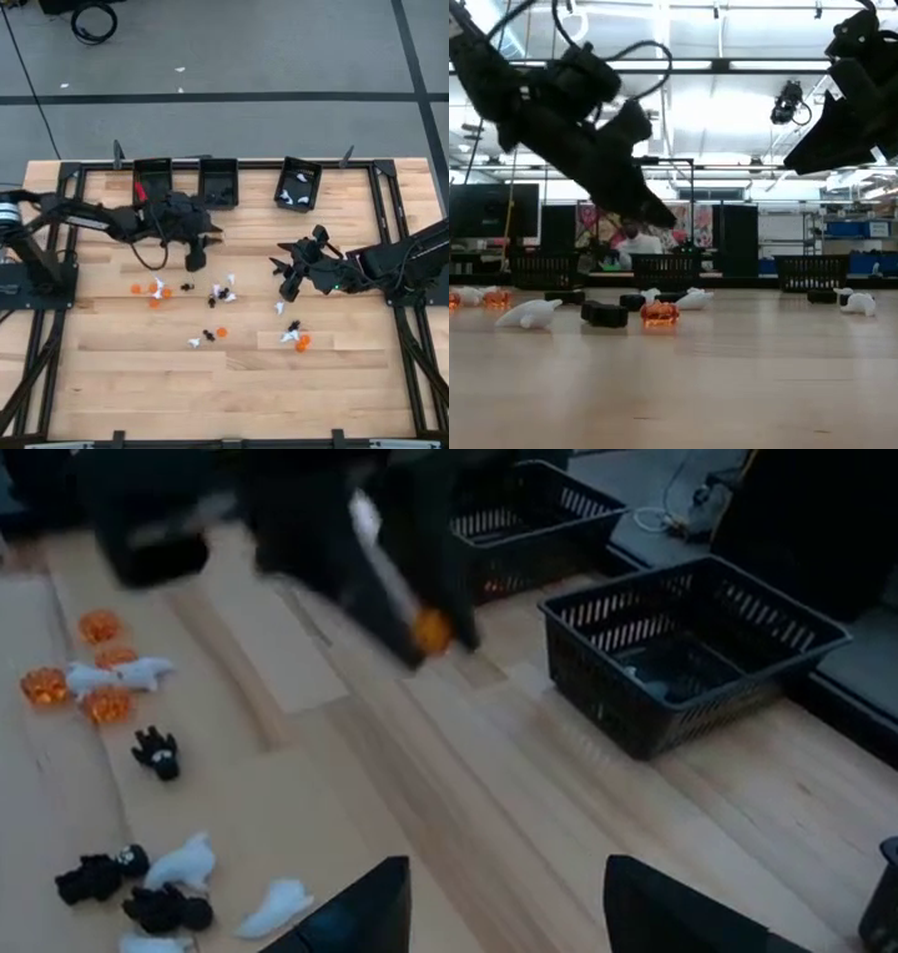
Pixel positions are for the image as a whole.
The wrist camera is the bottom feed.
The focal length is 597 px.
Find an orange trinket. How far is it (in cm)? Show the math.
Position in the image: (431, 628)
Opposite edges: (433, 608), (433, 654)
Size in pixels = 654 − 608 = 46 px
True size ≈ 2.0 cm
Distance = focal length × true size ÷ size in pixels = 597 × 2.0 ÷ 46 = 26.0 cm
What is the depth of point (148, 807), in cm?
28.8
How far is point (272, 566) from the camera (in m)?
0.240
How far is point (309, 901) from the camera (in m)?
0.257
